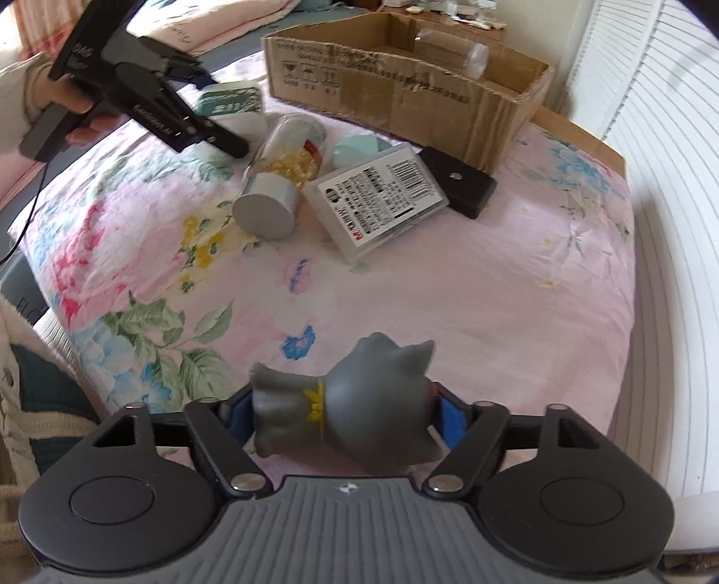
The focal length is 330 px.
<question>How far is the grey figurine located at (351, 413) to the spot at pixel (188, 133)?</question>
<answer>Somewhere around 19.9 cm.</answer>
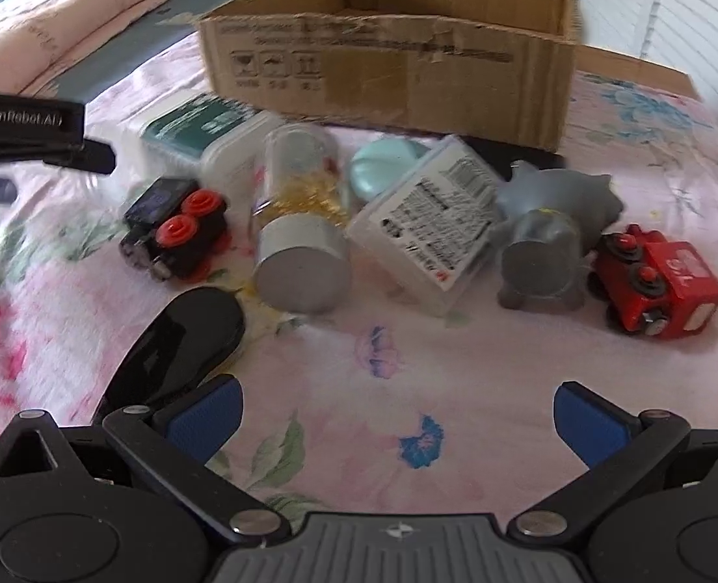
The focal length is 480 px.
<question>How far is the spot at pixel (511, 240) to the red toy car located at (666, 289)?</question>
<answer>Somewhere around 7.1 cm.</answer>
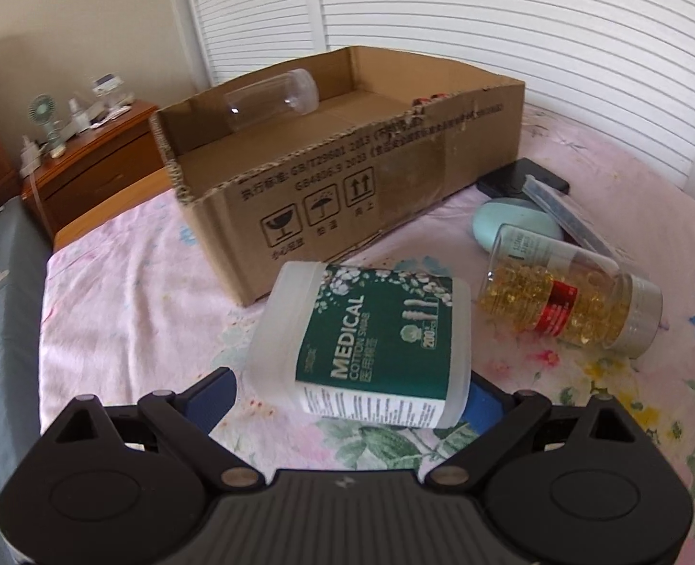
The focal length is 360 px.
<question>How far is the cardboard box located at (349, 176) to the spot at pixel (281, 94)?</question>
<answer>Somewhere around 21.8 cm.</answer>
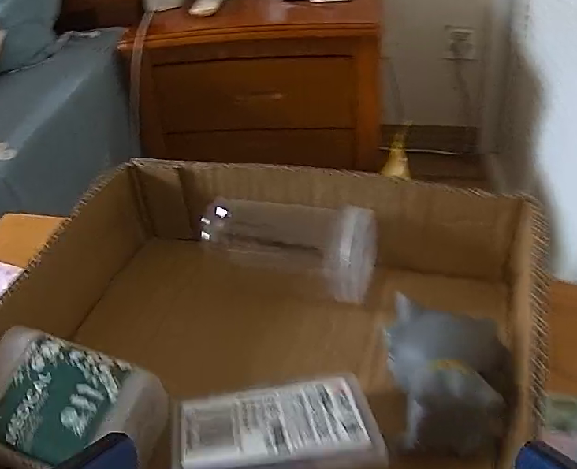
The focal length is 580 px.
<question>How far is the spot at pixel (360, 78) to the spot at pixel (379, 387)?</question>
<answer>Somewhere around 82.8 cm.</answer>
